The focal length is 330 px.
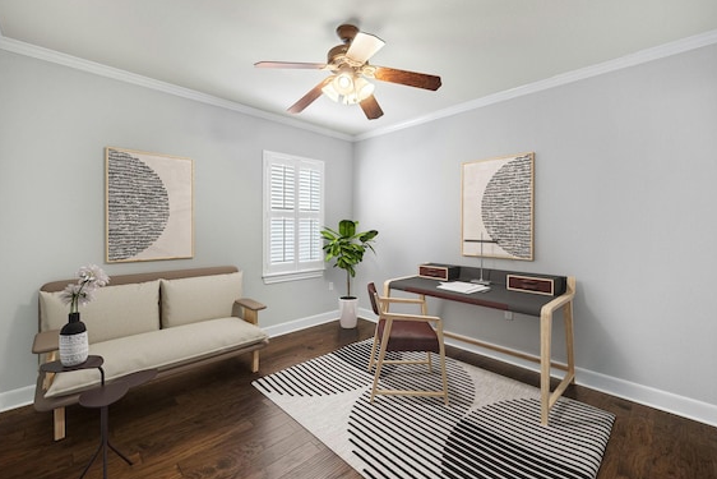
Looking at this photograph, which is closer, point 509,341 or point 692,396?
point 692,396

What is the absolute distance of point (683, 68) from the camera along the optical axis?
237 centimetres

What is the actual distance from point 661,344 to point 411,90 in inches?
114

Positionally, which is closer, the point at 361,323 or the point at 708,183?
the point at 708,183

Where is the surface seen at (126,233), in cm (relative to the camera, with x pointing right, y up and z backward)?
(-208, 6, -291)

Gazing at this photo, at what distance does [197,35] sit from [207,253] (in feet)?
6.77

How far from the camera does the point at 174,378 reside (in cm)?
297

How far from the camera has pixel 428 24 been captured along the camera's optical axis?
2.11 m

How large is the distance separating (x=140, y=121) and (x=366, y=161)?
2.75 m

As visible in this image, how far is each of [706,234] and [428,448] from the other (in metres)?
2.42

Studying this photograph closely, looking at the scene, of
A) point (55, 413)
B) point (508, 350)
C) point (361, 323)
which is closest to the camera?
point (55, 413)

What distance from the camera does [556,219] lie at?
9.83ft

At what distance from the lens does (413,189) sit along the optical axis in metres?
4.11

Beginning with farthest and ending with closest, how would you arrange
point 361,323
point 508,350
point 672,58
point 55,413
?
point 361,323 > point 508,350 > point 672,58 > point 55,413

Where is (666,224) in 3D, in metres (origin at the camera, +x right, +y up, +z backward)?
(2.29, 0.12, -2.47)

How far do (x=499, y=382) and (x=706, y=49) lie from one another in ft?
9.47

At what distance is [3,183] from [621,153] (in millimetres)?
4713

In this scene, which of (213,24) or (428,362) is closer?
(213,24)

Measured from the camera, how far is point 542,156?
10.0 ft

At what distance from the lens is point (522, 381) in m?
2.93

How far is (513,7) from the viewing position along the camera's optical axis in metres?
1.94

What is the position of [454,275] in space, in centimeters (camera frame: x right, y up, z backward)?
(103, -37, -354)

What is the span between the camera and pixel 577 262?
2909mm
